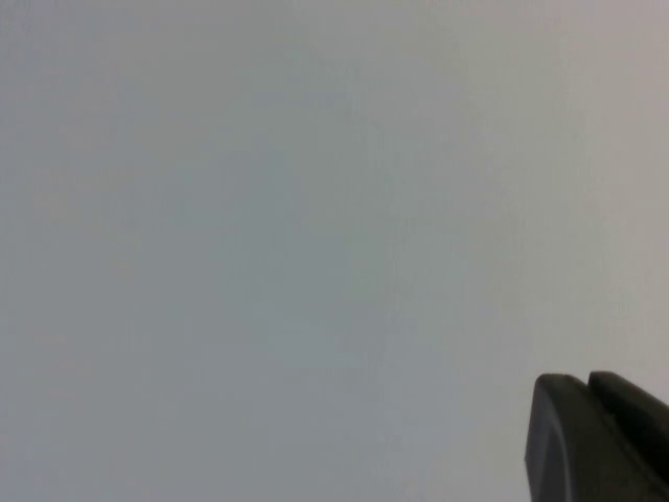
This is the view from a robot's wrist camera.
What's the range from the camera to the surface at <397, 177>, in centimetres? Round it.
About 38 centimetres.
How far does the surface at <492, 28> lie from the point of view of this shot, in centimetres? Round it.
Close to 38 centimetres.
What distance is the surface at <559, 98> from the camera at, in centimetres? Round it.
Maybe 38 centimetres.
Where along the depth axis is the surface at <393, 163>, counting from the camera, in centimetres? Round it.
The surface at <393, 163> sits about 38 centimetres away.
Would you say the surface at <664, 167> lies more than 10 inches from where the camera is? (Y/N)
Y
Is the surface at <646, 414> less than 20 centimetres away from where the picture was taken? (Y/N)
Y
